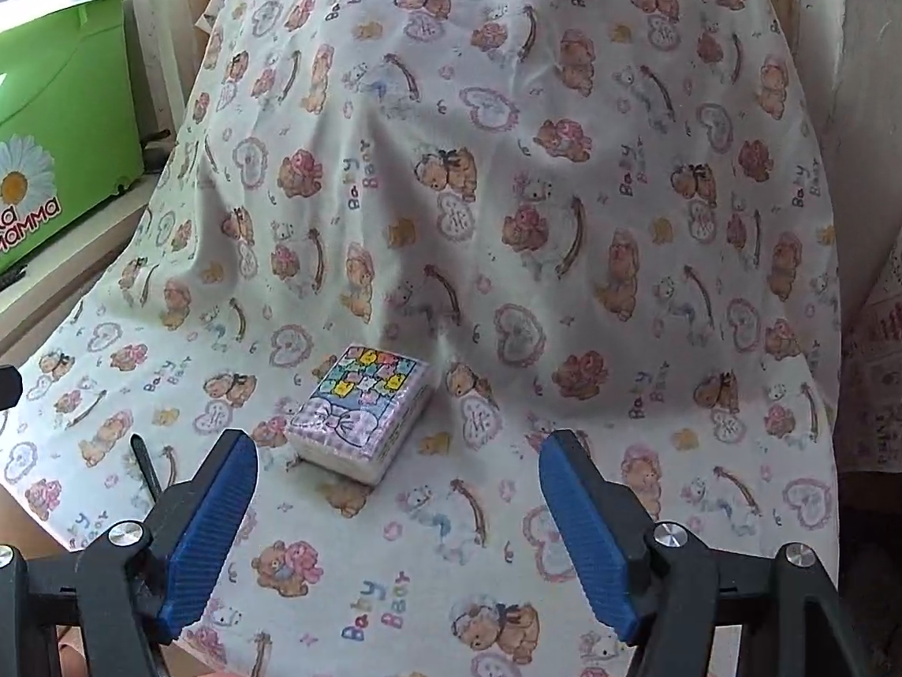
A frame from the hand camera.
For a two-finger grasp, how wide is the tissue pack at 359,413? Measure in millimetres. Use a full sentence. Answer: The tissue pack at 359,413 has a width of 54 mm.
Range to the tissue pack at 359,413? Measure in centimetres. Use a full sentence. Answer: From the lens, the tissue pack at 359,413 is about 23.7 cm away.
